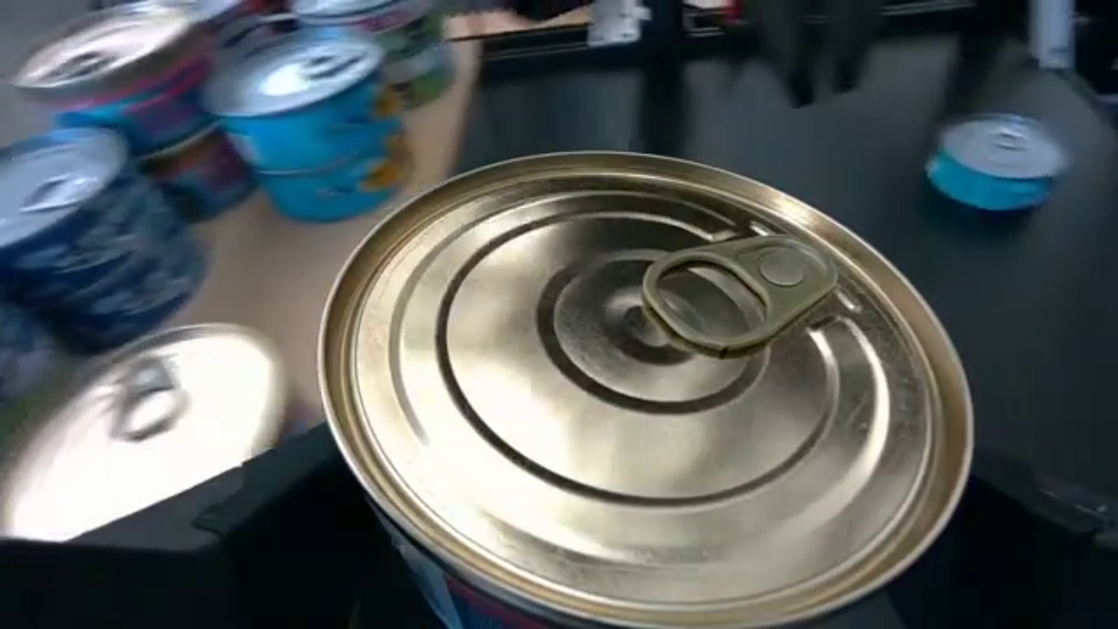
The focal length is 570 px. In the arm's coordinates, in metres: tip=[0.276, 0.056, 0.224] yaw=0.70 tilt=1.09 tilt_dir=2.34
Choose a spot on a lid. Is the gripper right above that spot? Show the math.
Lid: at (647, 395)
Going straight down, the gripper lands at: (616, 418)
Gap right in the image ≈ 0.005 m
Gap up in the image ≈ -0.012 m, ignoring height (the point only appears above the landing spot because of the viewpoint)
Image right, in the arm's axes = (cos(yaw), sin(yaw)) = (cos(0.70), sin(0.70)) = (0.765, 0.644)
Image up, in the arm's axes = (-sin(yaw), cos(yaw)) = (-0.644, 0.765)
Move = gap right · image right + gap up · image up = 0.005 · (0.765, 0.644) + (-0.012) · (-0.644, 0.765) = (0.012, -0.006) m
New position = tip + move = (0.276, 0.056) + (0.012, -0.006) = (0.288, 0.050) m
Length of the move = √(0.012² + (-0.006)²) = 0.013 m
Lined up (within 0.02 m)? 0.013 < 0.02, so yes
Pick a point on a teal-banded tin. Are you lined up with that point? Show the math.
Teal-banded tin: at (332, 193)
Going straight down, the gripper lands at: (616, 418)
Gap right in the image ≈ -0.138 m
Gap up in the image ≈ 0.182 m
Image right, in the arm's axes = (cos(yaw), sin(yaw)) = (cos(0.70), sin(0.70)) = (0.765, 0.644)
Image up, in the arm's axes = (-sin(yaw), cos(yaw)) = (-0.644, 0.765)
Move = gap right · image right + gap up · image up = -0.138 · (0.765, 0.644) + 0.182 · (-0.644, 0.765) = (-0.223, 0.050) m
New position = tip + move = (0.276, 0.056) + (-0.223, 0.050) = (0.053, 0.106) m
Length of the move = √((-0.223)² + 0.050²) = 0.229 m
Lined up (within 0.02 m)? 0.229 ≥ 0.02, so no
